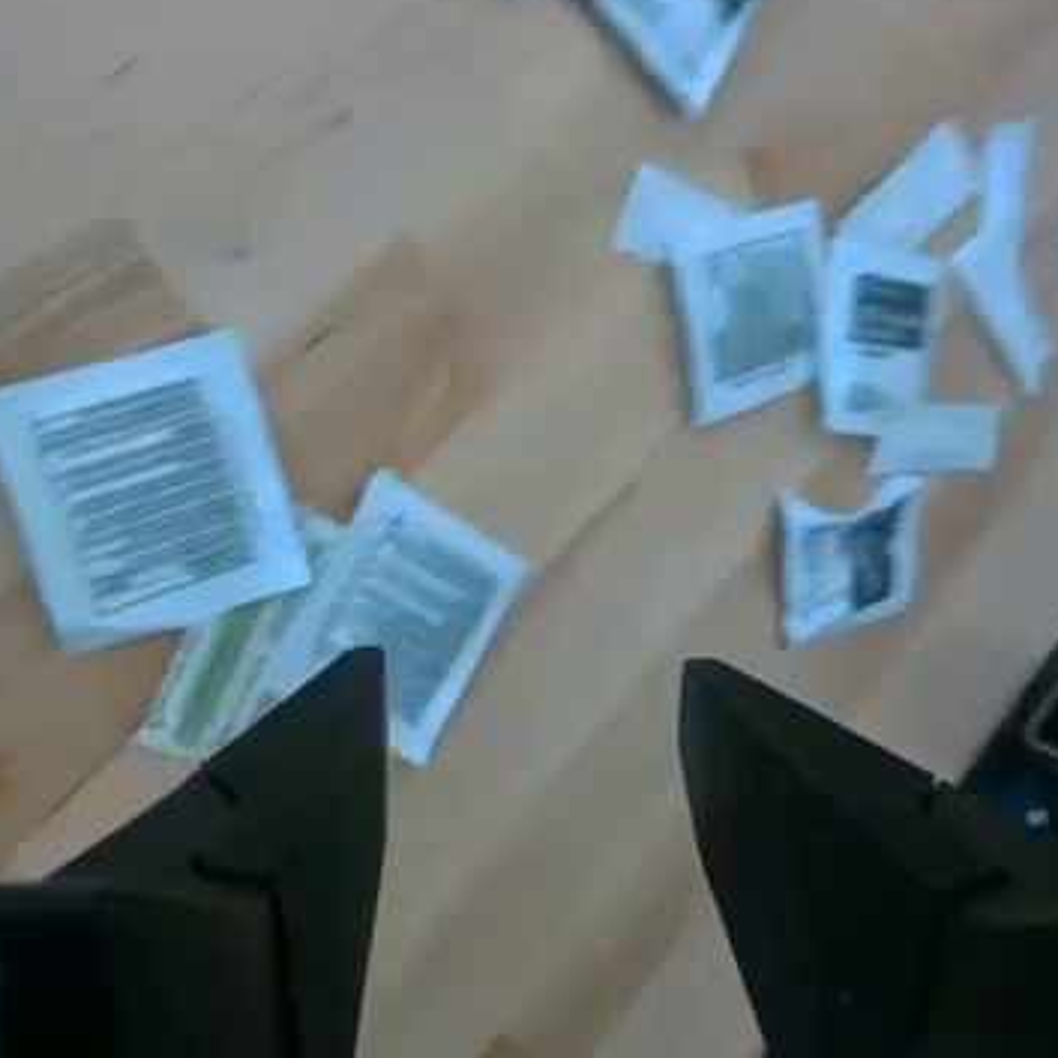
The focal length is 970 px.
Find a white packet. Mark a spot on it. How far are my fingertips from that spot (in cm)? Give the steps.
Where the fingertips would meet: at (547, 696), depth: about 11.0 cm
White packet: at (744, 265), depth: about 26.3 cm
Forward = object depth - fingertip depth = 26.3 - 11.0 = 15.3 cm
Right of the fingertips: about 6.8 cm
Down from the fingertips: about -9.0 cm
Straight-line distance = sqrt(forward^2 + right^2 + down^2) = sqrt(15.3^2 + 6.8^2 + (-9.0)^2) = 19.0 cm
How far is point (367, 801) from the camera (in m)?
0.087
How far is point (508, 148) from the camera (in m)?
0.227
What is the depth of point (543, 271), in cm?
23.6
